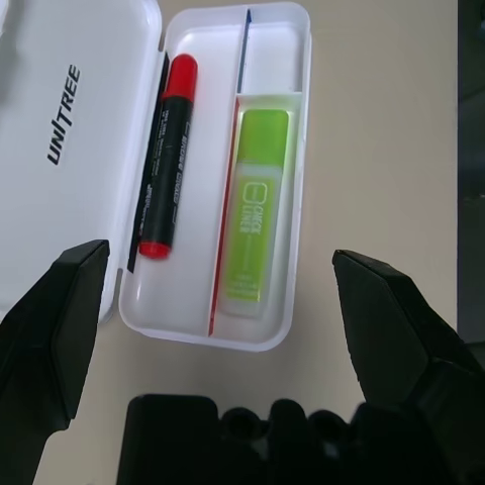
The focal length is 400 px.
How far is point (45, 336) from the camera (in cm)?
7.8
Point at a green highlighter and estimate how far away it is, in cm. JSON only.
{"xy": [249, 247], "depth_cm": 20.1}
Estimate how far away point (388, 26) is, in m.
0.223
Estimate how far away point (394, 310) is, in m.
0.087
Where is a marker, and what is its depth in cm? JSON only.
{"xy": [168, 162], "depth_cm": 21.8}
